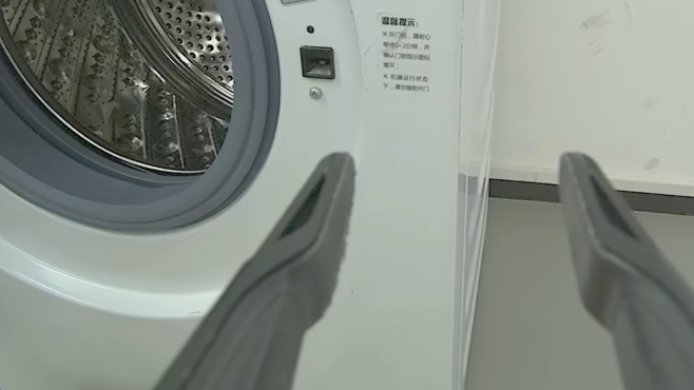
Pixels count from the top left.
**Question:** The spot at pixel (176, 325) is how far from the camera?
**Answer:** ~52.1 cm

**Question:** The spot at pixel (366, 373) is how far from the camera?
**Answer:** ~48.6 cm

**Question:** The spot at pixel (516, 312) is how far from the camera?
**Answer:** ~77.8 cm

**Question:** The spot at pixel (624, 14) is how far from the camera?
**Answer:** ~75.3 cm

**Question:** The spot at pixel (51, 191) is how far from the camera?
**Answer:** ~50.7 cm

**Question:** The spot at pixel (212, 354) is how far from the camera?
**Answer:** ~7.4 cm

